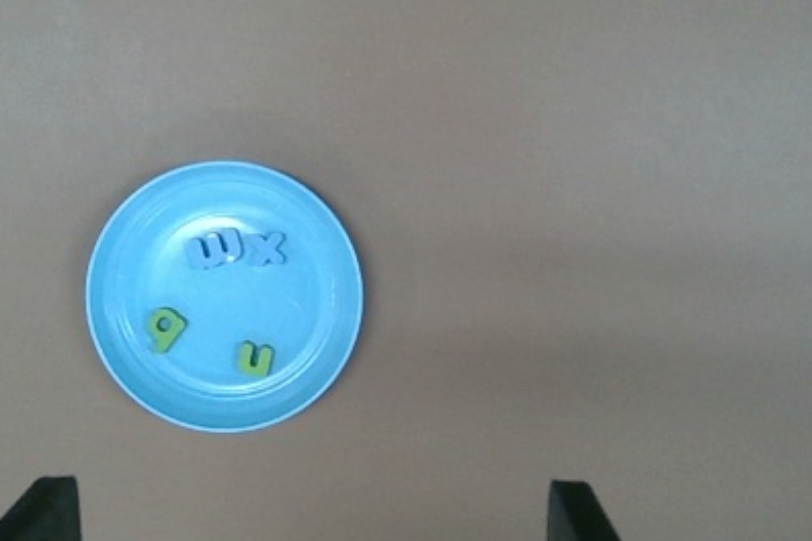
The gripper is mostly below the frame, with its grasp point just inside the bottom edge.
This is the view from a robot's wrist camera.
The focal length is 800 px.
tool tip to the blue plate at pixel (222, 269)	17.3 inches
